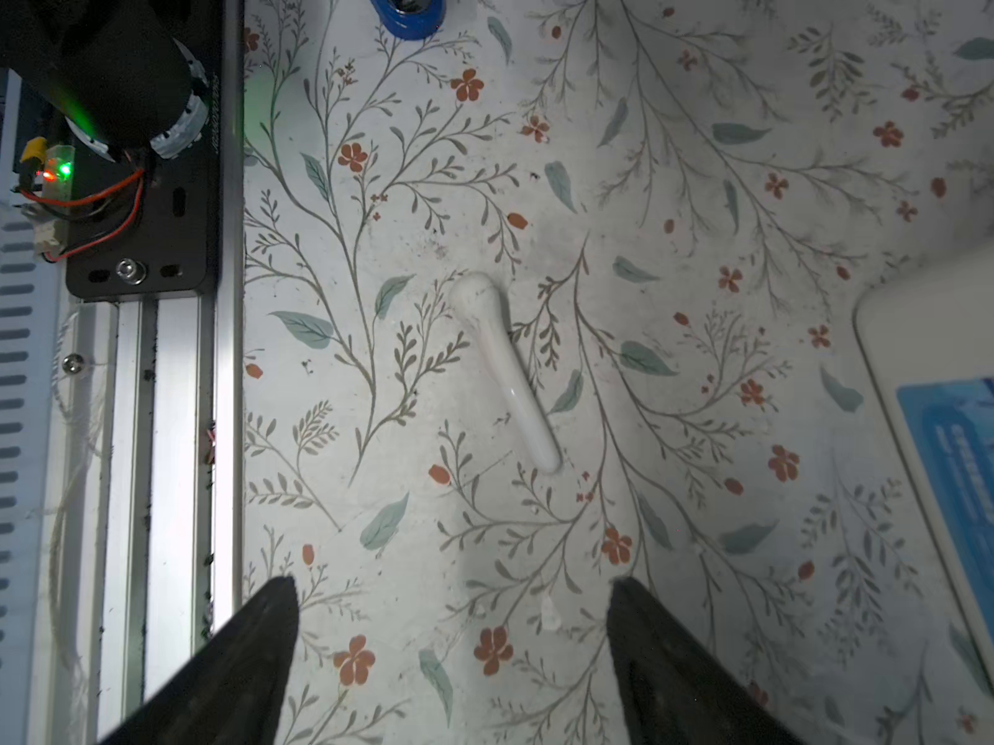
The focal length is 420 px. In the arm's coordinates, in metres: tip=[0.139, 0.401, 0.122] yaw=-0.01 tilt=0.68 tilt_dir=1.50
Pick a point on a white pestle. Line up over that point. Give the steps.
White pestle: pixel (474, 293)
Spot straight below the gripper: (439, 524)
Offset right in the picture ≈ 0.018 m
Offset up in the picture ≈ 0.109 m
Picture right, in the arm's axes = (cos(yaw), sin(yaw)) = (cos(-0.01), sin(-0.01)) = (1.000, -0.010)
Picture up, in the arm's axes = (-sin(yaw), cos(yaw)) = (0.010, 1.000)
Move = offset right * picture right + offset up * picture up = 0.018 * (1.000, -0.010) + 0.109 * (0.010, 1.000) = (0.019, 0.109) m
New position = tip + move = (0.139, 0.401) + (0.019, 0.109) = (0.158, 0.510) m
Length of the move = sqrt(0.019^2 + 0.109^2) = 0.111 m
Lined up to begin with (within 0.02 m)? 0.111 >= 0.02, so no
